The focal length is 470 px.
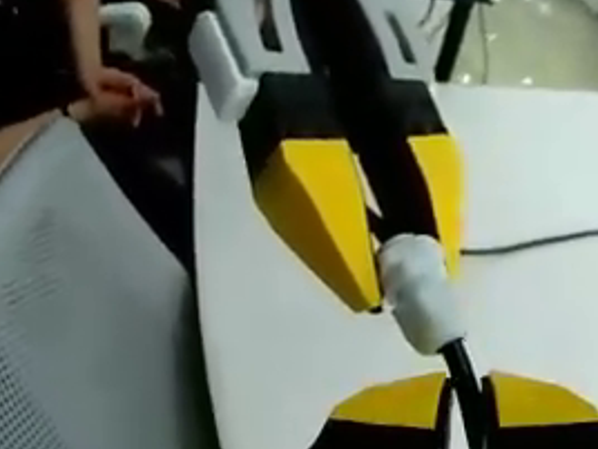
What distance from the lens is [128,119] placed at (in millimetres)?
648

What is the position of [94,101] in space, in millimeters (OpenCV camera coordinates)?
(-311, -160, 636)

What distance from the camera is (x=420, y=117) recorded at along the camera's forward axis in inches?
5.52

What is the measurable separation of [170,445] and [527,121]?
0.575 metres

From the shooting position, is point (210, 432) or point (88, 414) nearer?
point (88, 414)

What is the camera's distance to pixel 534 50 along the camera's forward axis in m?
2.593

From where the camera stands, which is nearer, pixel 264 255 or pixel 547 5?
pixel 264 255

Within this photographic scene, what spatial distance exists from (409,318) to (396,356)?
0.786 ft

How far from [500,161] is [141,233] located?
1.317 feet

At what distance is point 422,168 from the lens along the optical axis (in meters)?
0.134

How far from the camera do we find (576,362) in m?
0.335

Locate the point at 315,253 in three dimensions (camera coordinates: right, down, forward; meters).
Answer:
(0.004, 0.008, 0.127)

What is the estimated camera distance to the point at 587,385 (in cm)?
32.0

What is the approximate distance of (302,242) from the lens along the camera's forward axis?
129 millimetres

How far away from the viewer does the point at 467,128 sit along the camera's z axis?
54.9 cm

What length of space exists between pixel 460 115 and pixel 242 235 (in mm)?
336

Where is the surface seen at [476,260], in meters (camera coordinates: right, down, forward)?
(0.160, 0.035, 0.410)

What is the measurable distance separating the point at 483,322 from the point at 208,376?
0.724ft

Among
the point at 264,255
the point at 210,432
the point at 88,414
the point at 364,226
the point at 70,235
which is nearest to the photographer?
the point at 364,226

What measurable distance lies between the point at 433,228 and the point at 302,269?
26.7 centimetres

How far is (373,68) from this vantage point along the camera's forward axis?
14.2cm

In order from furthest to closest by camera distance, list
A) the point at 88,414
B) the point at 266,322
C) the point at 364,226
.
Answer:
the point at 266,322
the point at 88,414
the point at 364,226

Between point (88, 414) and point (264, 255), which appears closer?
point (88, 414)
